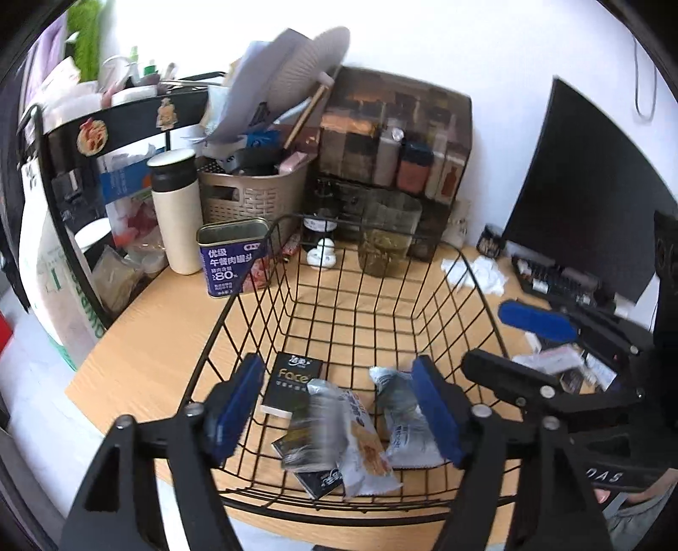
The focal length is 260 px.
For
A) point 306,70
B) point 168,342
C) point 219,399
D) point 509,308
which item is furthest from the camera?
point 306,70

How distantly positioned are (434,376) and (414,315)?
27.2cm

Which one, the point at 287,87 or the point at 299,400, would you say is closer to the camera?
the point at 299,400

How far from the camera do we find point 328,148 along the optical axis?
0.37 m

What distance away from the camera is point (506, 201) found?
47.6 centimetres

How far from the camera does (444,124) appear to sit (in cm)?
33.0

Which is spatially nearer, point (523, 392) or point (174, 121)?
point (523, 392)

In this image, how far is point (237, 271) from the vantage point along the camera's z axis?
30.5cm

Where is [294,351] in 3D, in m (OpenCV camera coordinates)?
(-0.047, 0.071, 0.283)

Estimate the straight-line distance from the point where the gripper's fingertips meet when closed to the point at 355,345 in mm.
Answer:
174

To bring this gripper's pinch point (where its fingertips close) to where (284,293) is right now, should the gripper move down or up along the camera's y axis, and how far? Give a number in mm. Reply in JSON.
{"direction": "up", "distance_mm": 27}

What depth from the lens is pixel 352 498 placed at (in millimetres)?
169

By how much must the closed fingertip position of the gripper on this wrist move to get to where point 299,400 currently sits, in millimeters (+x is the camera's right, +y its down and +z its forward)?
(-32, 64, 80)

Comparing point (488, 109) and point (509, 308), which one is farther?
point (488, 109)

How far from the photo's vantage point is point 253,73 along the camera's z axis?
0.21 metres

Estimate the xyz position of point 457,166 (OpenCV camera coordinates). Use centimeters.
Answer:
(18.7, -18.8, 34.4)

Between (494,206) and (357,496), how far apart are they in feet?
1.94

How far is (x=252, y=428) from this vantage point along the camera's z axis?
0.21 m

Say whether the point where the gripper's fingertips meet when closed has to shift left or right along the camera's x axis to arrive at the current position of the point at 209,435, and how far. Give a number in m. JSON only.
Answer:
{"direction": "left", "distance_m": 0.039}

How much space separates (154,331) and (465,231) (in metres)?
0.57

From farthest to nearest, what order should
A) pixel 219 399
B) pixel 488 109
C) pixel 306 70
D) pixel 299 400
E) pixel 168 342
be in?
pixel 488 109, pixel 306 70, pixel 168 342, pixel 299 400, pixel 219 399

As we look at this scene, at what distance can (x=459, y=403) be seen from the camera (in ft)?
0.24

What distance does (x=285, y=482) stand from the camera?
6.83 inches

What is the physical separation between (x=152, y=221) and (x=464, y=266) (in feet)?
2.03

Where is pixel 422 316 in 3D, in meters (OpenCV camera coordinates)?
(0.121, 0.041, 0.354)

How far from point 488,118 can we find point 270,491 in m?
0.67

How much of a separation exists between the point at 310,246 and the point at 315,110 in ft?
0.78
